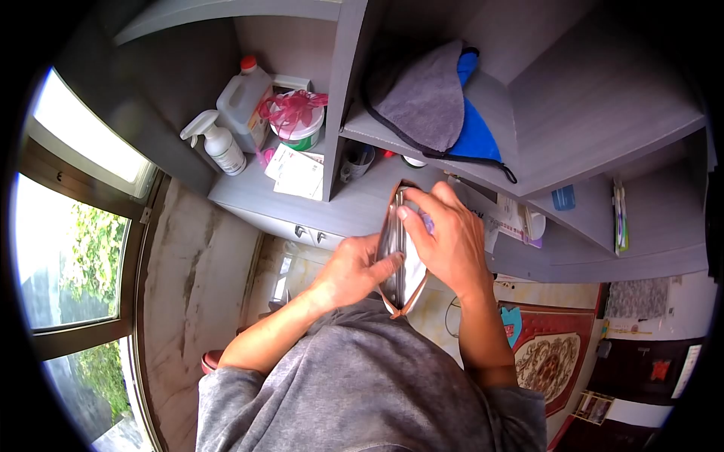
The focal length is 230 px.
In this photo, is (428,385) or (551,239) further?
(551,239)

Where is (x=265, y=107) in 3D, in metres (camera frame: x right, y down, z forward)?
(-0.238, -0.263, 0.434)

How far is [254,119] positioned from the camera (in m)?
0.43

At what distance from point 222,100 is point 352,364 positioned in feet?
1.62

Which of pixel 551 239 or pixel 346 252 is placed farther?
pixel 551 239

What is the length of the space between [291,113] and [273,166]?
0.17 m

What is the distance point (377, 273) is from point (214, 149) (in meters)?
0.42

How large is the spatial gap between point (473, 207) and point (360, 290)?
47.6 cm

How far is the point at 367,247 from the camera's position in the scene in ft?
0.87

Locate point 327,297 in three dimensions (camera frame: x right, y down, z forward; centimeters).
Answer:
(-4.9, 8.2, 24.7)

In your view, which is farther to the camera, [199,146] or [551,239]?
[551,239]

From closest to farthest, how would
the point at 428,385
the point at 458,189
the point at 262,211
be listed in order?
1. the point at 428,385
2. the point at 262,211
3. the point at 458,189

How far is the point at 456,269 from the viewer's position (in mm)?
229

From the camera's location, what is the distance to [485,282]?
23.5cm

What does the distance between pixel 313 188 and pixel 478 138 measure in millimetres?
396

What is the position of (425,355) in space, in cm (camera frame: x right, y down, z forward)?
(7.1, 16.9, 25.8)

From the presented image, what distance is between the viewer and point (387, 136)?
258 mm

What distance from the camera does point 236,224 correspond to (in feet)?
2.74

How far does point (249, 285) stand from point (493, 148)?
1.25 meters

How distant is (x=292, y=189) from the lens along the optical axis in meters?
0.54

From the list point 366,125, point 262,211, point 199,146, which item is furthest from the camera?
point 262,211

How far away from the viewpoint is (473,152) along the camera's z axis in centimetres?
27.2

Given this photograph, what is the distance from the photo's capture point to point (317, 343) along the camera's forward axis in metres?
0.25
